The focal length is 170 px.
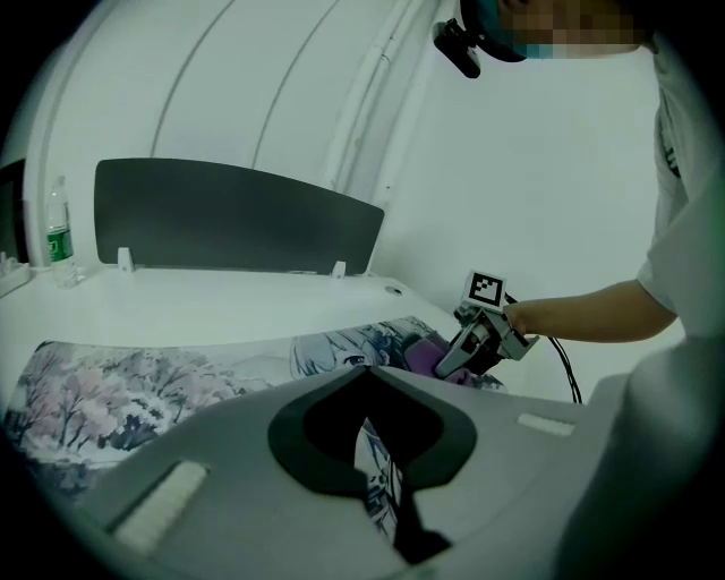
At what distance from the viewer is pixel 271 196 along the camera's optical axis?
0.34m

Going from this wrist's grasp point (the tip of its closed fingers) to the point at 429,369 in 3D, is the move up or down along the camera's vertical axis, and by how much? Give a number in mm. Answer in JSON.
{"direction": "down", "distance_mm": 81}

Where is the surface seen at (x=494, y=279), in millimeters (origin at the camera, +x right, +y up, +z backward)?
(214, 10, -245)

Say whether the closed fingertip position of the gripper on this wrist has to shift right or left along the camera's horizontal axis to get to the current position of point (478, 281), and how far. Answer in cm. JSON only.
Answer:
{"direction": "right", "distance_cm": 17.9}

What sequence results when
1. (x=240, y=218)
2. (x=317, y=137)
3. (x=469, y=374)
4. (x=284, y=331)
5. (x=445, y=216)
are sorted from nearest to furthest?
(x=469, y=374), (x=284, y=331), (x=240, y=218), (x=317, y=137), (x=445, y=216)

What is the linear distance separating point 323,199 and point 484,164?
546 mm

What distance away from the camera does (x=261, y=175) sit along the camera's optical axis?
30.6 cm

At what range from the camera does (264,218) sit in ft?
1.18

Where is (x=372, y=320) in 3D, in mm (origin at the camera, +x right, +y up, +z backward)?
(15, -80, -387)

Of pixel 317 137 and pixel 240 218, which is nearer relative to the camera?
pixel 240 218

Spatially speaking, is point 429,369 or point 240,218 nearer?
point 429,369

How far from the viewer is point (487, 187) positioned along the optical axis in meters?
0.45

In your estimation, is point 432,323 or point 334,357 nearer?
point 334,357

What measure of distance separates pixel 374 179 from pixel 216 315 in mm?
650

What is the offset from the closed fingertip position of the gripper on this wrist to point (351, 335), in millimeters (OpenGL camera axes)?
(-34, -42, -203)

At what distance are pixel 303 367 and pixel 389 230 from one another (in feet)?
2.19

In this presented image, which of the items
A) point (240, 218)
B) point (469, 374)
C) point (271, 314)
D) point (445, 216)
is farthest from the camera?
point (445, 216)

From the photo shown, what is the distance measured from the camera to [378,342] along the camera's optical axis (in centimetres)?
31.8

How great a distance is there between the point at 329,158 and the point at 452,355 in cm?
55.0

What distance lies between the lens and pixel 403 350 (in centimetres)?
28.4

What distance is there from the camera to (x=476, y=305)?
23.8 cm

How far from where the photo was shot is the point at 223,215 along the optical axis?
0.30m

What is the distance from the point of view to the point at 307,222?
0.42 metres

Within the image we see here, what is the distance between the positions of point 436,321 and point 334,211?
1.422 feet

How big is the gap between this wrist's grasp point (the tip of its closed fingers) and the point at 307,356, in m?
0.17

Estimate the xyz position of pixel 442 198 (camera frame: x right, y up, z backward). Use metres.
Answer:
(0.284, 0.322, -0.564)

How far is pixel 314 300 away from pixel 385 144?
62.2 cm
